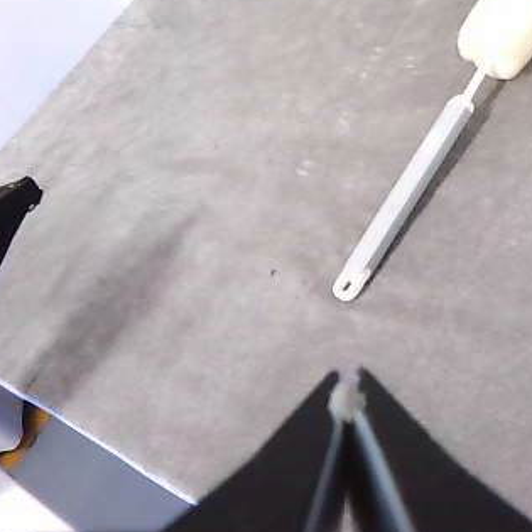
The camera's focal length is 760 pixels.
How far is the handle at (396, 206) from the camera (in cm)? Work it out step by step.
Actual size ≈ 16.2 cm
Endpoints: (338, 298), (467, 96)
Apparent size = √((467 − 338)² + (298 − 96)²) = 240 px
Depth = focal length × actual size ÷ apparent size = 760 × 16.2 ÷ 240 = 51.3 cm
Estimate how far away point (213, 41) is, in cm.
76.6
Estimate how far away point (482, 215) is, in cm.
47.2
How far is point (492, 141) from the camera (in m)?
0.507
